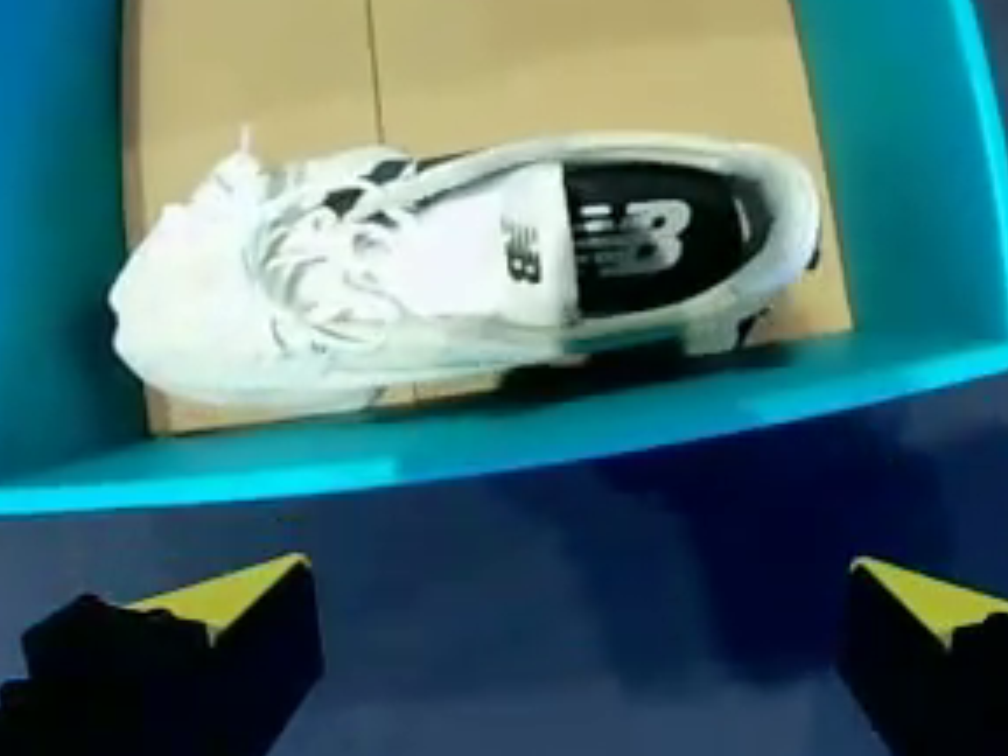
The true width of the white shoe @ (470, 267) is 3 inches.
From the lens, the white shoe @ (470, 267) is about 9 inches away.
